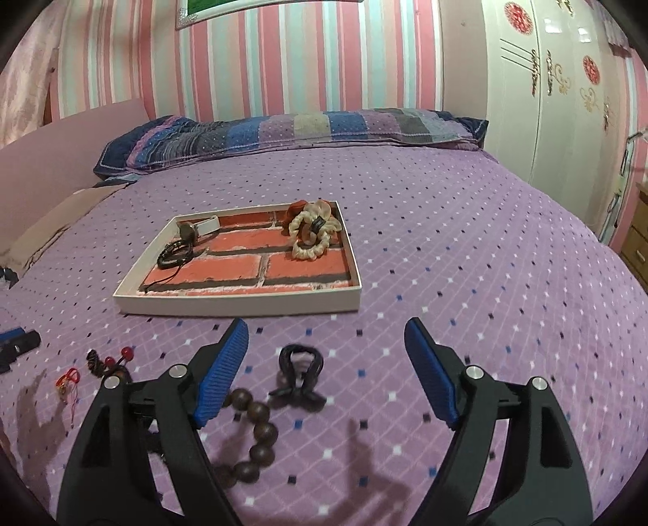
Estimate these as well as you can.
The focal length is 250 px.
As far as I can tell, the watch seen at (x=195, y=228) is 39.4cm from the camera.
Seen from the camera, the spot at (x=150, y=80) lies at a depth of 125.1cm.
Seen from the camera, the spot at (x=143, y=189) lies at a depth of 78.0cm.
The depth of the spot at (x=325, y=171) is 70.6cm.
The watch seen at (x=195, y=228) and the tray seen at (x=242, y=302) sit about 21.5cm from each other.
Measured from the camera, the closer of the spot at (x=269, y=48) and the tray seen at (x=242, y=302) is the tray seen at (x=242, y=302).
Seen from the camera, the spot at (x=238, y=77) lies further off than the spot at (x=519, y=297) by about 108.5cm.
